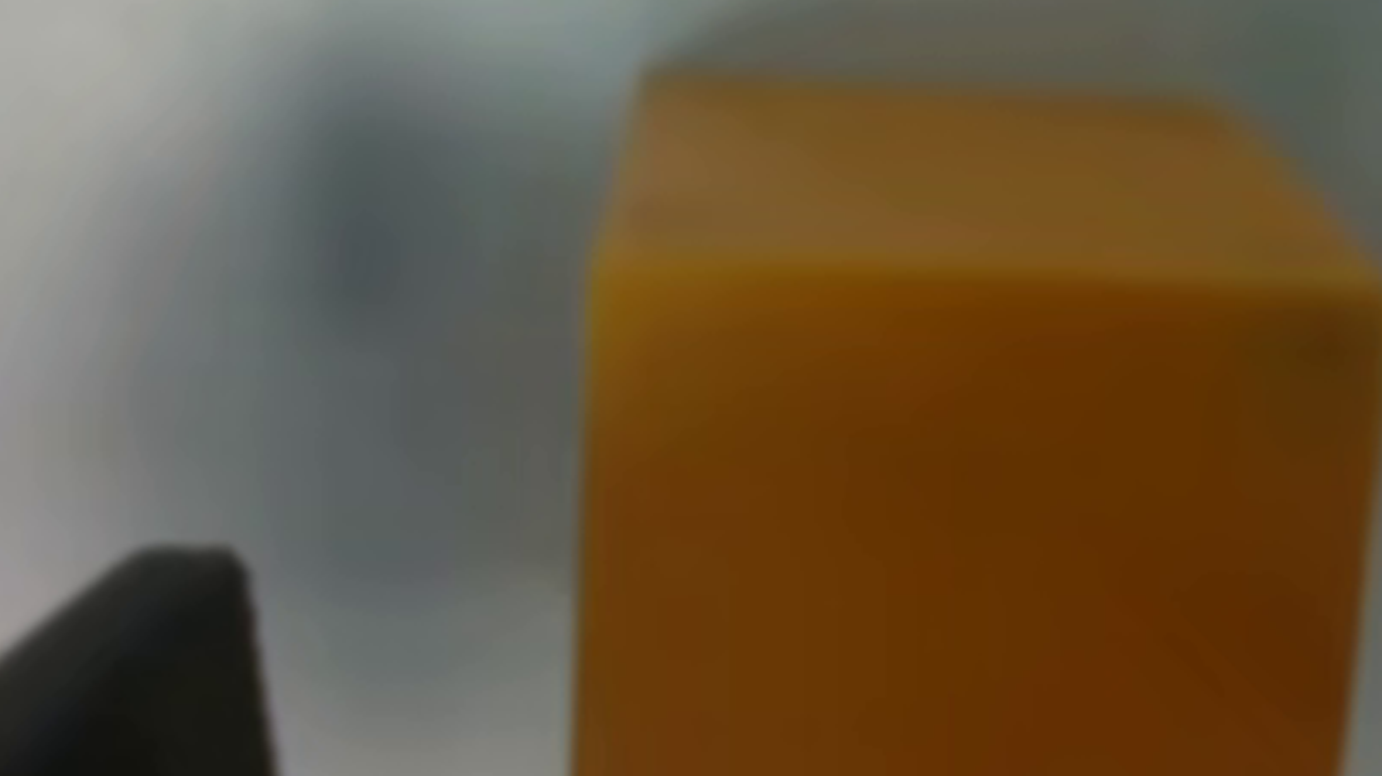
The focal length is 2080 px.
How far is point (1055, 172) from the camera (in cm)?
12.5
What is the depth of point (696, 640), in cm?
10.5
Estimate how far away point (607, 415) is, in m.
0.10
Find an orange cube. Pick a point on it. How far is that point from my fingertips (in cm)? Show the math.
Where the fingertips would meet: at (936, 623), depth: about 12.0 cm
Orange cube: at (990, 394), depth: about 10.4 cm
Forward = object depth - fingertip depth = 10.4 - 12.0 = -1.6 cm
Right of the fingertips: about 0.2 cm
Down from the fingertips: about -1.5 cm
Distance = sqrt(forward^2 + right^2 + down^2) = sqrt((-1.6)^2 + 0.2^2 + (-1.5)^2) = 2.2 cm
